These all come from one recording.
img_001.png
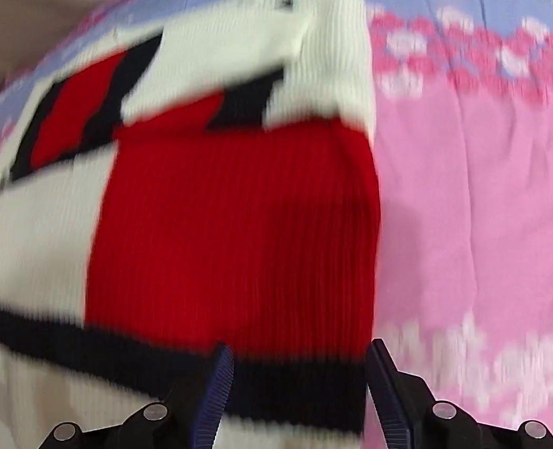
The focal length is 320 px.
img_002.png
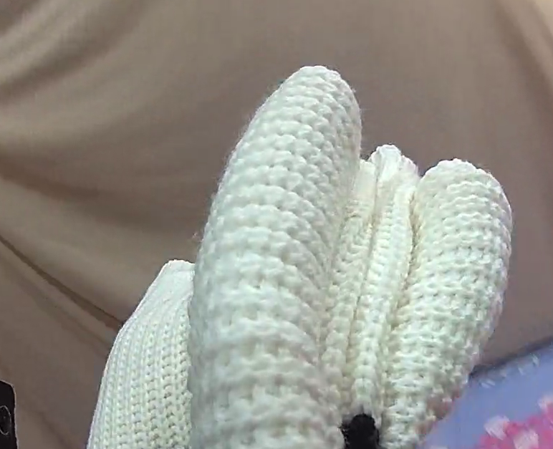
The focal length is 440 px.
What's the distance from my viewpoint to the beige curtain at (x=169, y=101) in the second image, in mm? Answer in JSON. {"answer_mm": 636}
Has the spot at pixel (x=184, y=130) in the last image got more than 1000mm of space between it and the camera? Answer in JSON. {"answer": false}
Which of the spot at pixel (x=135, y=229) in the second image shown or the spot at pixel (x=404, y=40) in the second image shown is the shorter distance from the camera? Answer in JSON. {"answer": "spot at pixel (x=404, y=40) in the second image shown"}
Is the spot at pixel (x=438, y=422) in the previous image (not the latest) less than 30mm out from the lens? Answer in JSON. {"answer": false}
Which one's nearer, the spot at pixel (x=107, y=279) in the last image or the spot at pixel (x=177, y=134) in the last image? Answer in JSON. {"answer": "spot at pixel (x=177, y=134) in the last image"}
